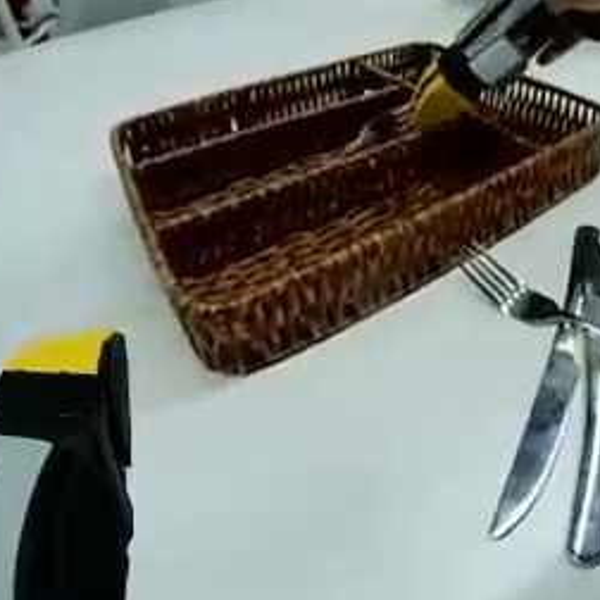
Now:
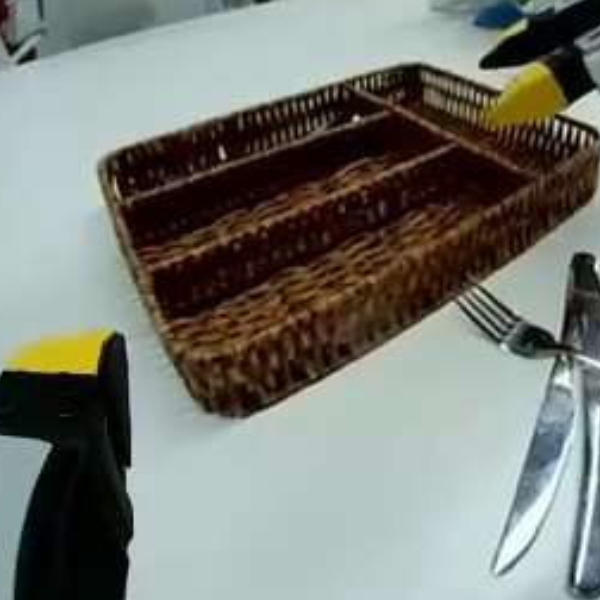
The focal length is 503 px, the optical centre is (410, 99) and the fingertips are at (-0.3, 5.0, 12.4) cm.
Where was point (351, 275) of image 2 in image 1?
[357, 238]
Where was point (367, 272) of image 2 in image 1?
[374, 234]
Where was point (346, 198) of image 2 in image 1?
[354, 165]
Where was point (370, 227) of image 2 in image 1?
[377, 195]
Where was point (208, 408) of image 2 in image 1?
[211, 364]
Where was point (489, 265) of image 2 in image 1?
[495, 234]
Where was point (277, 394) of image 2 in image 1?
[281, 351]
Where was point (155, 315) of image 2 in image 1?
[162, 270]
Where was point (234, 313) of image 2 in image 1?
[241, 274]
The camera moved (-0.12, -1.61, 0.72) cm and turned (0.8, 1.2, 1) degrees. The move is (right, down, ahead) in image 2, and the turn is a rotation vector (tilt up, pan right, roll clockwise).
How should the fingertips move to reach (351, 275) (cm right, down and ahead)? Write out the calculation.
In image 1: (357, 238)
Lens distortion: too large to triangulate
Estimated depth ≈ 31.1 cm
Right of the camera ≈ -3.9 cm
Down from the camera ≈ 11.4 cm
From the fingertips = (right, down, depth) - fingertips = (-3.9, 11.4, 31.1) - (-0.3, 5.0, 12.4) = (-3.6, 6.4, 18.7) cm
Between the fingers? no
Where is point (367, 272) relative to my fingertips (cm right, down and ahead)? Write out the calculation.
In image 1: (374, 234)
Lens distortion: too large to triangulate
Estimated depth ≈ 31.5 cm
Right of the camera ≈ -2.8 cm
Down from the camera ≈ 11.3 cm
From the fingertips = (right, down, depth) - fingertips = (-2.8, 11.3, 31.5) - (-0.3, 5.0, 12.4) = (-2.5, 6.3, 19.1) cm
Between the fingers? no
